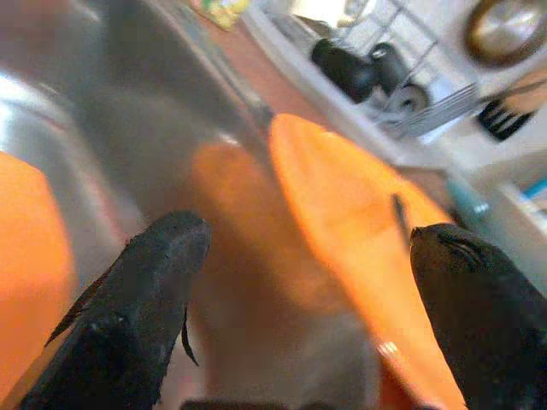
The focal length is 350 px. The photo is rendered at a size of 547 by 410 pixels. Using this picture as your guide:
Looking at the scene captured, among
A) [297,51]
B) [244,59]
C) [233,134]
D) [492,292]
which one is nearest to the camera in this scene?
[492,292]

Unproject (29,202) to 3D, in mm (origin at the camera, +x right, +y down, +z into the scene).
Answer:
(-191, -3, 265)

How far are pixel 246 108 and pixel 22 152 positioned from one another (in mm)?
201

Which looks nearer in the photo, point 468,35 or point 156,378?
point 156,378

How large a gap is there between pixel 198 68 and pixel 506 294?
23.9 cm

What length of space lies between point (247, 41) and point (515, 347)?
1.247 ft

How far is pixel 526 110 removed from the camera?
625 millimetres

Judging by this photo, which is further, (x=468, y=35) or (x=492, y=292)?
(x=468, y=35)

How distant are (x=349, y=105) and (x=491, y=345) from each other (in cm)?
32.5

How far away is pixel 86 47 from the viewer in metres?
0.278

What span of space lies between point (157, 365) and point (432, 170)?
1.430ft

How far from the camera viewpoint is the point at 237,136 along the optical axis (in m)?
0.234

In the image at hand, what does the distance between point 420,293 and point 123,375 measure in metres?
0.076

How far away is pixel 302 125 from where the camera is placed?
0.202 meters

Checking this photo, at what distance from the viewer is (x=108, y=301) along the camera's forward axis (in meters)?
0.061

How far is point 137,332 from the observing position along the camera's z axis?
0.061 meters

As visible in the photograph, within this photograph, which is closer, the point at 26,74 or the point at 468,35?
the point at 26,74

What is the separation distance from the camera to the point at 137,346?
61mm

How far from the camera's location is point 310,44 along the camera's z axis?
0.380m

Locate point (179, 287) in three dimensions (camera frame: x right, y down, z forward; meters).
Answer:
(-0.023, 0.019, 0.081)

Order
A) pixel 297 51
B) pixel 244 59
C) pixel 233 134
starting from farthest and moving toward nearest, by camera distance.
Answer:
pixel 297 51
pixel 244 59
pixel 233 134

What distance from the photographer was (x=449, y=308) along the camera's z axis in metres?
0.081

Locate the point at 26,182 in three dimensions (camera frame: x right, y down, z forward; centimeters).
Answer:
(-20.1, -2.0, 27.4)
